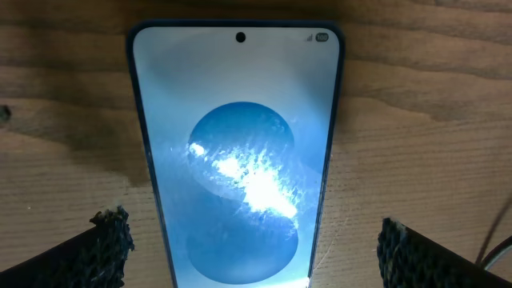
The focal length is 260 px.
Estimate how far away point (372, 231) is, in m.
0.153
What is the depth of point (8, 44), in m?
0.089
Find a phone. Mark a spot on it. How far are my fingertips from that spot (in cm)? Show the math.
Where the fingertips would meet: at (255, 236), depth ~ 9.5 cm
Phone: at (235, 79), depth ~ 9.6 cm
Ahead = object depth - fingertip depth = 9.6 - 9.5 = 0.1 cm
Right of the fingertips ~ -0.7 cm
Down from the fingertips ~ -5.8 cm
Distance = sqrt(ahead**2 + right**2 + down**2) = sqrt(0.1**2 + (-0.7)**2 + (-5.8)**2) = 5.8 cm
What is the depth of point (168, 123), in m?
0.099
